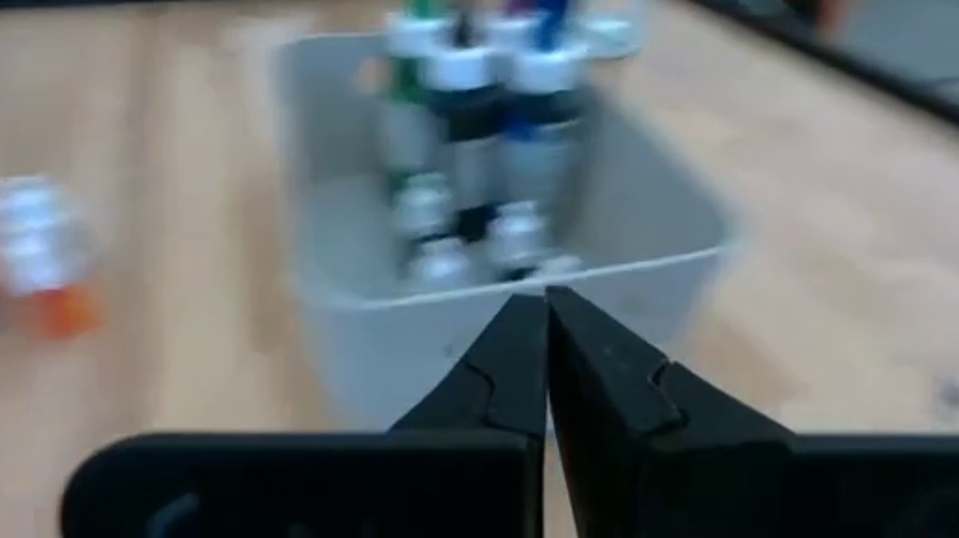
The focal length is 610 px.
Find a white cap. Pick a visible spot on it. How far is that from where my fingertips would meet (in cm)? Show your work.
Where the fingertips would meet: pixel (543, 307), depth ≈ 10.9 cm
White cap: pixel (546, 68), depth ≈ 24.5 cm
Forward = object depth - fingertip depth = 24.5 - 10.9 = 13.6 cm
Right of the fingertips ≈ 1.4 cm
Down from the fingertips ≈ -7.4 cm
Distance = √(forward² + right² + down²) = √(13.6² + 1.4² + (-7.4)²) = 15.5 cm
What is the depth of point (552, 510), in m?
0.193
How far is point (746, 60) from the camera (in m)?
0.540
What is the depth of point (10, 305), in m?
0.246
